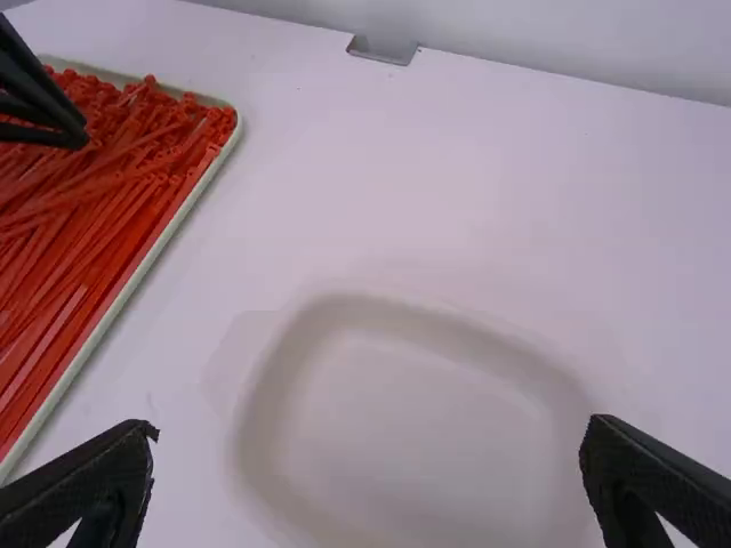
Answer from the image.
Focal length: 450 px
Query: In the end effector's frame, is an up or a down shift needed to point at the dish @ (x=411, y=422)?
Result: down
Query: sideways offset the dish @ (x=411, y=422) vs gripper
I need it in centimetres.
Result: right: 2.5
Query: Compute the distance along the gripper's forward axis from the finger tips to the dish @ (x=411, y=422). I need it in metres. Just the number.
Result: 0.133
